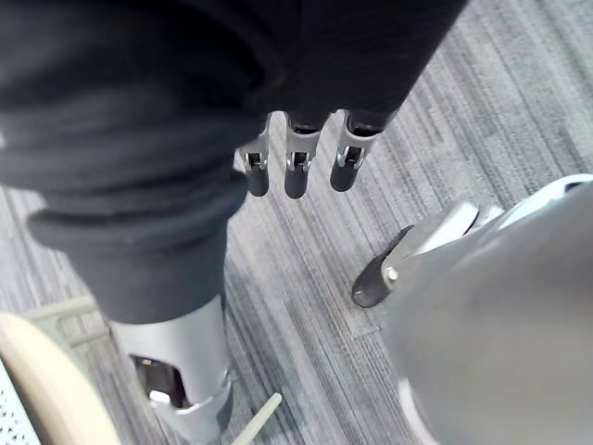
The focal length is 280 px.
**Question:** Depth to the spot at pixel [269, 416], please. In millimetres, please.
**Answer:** 588 millimetres

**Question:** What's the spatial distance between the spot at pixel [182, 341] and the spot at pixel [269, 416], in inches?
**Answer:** 24.9 inches

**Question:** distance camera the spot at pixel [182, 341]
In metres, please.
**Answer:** 0.069 metres

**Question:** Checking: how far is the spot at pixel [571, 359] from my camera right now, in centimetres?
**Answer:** 9.2 centimetres

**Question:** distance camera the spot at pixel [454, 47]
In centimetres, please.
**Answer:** 51.1 centimetres

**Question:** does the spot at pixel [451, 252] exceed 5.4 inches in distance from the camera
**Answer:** yes

